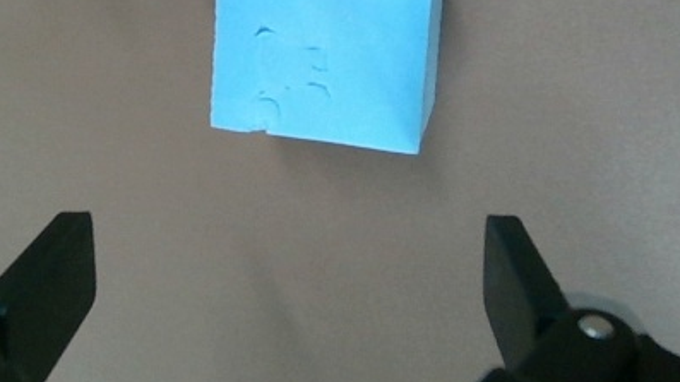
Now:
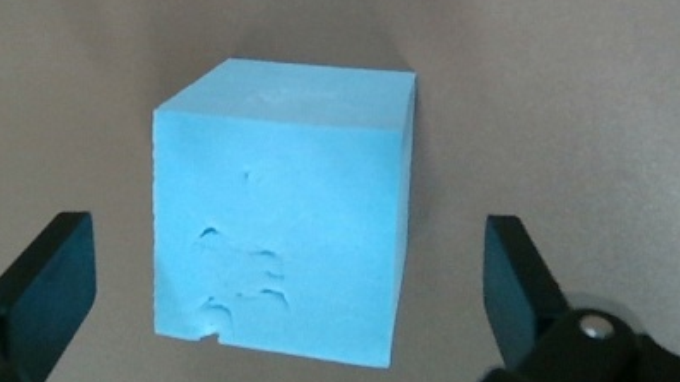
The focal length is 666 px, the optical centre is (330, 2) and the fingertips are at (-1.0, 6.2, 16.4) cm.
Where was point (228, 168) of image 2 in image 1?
out of view
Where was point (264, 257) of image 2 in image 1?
[311, 53]
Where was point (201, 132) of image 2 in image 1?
out of view
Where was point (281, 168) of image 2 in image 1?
out of view
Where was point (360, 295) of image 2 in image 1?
[395, 86]
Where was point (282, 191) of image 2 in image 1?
out of view
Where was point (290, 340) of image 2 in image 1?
[330, 128]
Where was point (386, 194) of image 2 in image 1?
out of view
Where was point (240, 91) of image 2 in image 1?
out of view
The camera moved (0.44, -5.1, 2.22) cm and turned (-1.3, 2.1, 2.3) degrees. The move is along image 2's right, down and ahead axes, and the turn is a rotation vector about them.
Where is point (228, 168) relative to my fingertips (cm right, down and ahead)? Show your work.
Match in image 1: out of view, so can't triangulate
Estimated depth ≈ 15.7 cm
Right of the camera = (x - centre x) × depth / focal length = (228 - 330) × 15.7 / 666 = -2.4 cm
Down from the camera = (y - centre y) × depth / focal length = (168 - 2) × 15.7 / 666 = 3.9 cm
From the fingertips = (right, down, depth) - fingertips = (-2.4, 3.9, 15.7) - (-1.0, 6.2, 16.4) = (-1.4, -2.3, -0.7) cm
Would the fingertips close on that exact spot? no
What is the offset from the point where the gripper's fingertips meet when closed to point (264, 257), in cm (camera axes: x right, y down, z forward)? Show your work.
Match in image 1: (311, 53)
Lens distortion: small
Corrected for the turn = (311, 53) rotated by (1.3, -2.1, -2.3) degrees = (288, 39)
Parallax in y = 39 - 257 = -218 px
Pixels from centre = 39 - 2 = 37 px
Depth = (focal length × move down - pixels from centre × move ahead) / parallax = (666 × (-5.1) - 37 × 2.22) / (-218) = (-3396.6 - 82.14) / (-218) = -3478.74 / (-218) = 16.0 cm
Right of the camera = (x - centre x) × depth / focal length = (264 - 330) × 16.0 / 666 = -1.6 cm
Down from the camera = (y - centre y) × depth / focal length = (257 - 2) × 16.0 / 666 = 6.1 cm
From the fingertips = (right, down, depth) - fingertips = (-1.6, 6.1, 16.0) - (-1.0, 6.2, 16.4) = (-0.6, -0.1, -0.4) cm
Would the fingertips close on that exact spot? yes
